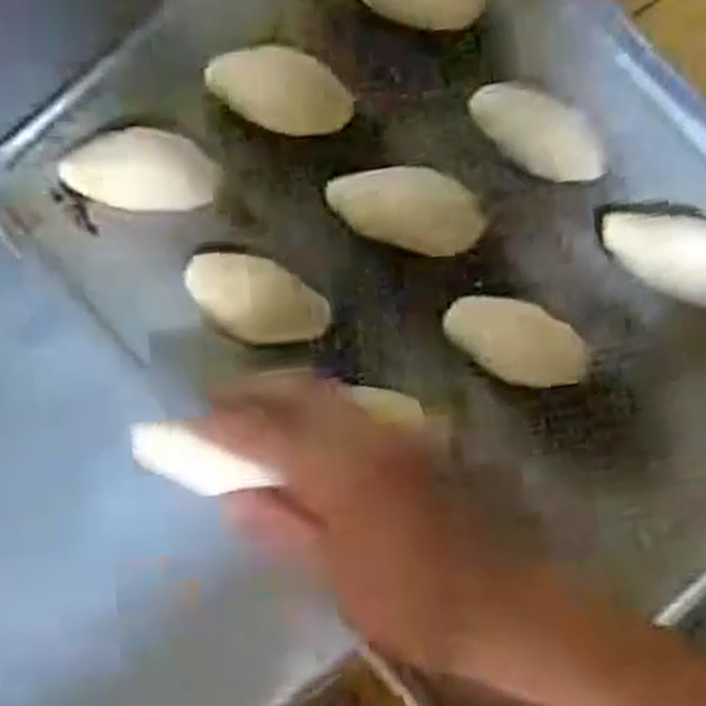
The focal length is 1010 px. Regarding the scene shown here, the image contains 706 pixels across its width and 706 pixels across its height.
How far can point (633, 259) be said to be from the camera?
0.555 metres

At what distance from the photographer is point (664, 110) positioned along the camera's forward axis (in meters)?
0.573

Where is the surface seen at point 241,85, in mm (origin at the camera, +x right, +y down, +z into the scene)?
(-61, -147, 561)

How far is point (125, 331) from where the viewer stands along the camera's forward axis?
0.568 m

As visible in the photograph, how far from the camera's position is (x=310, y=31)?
57.4 cm

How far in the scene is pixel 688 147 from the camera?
0.569 metres

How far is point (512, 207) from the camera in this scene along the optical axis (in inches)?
22.12

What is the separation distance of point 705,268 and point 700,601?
0.178 metres

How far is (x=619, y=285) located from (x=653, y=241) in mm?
30

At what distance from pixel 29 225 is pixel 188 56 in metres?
0.128

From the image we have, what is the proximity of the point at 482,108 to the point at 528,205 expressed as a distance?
5.9cm

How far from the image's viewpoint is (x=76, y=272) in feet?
1.844

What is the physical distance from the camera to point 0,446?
0.738 metres

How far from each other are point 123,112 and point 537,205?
23.5 cm

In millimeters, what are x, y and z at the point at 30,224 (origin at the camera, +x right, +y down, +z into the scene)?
(-175, -70, 553)

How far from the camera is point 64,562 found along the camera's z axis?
0.772 m

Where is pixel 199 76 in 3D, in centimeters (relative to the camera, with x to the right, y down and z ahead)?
(-8.5, -15.3, 56.5)
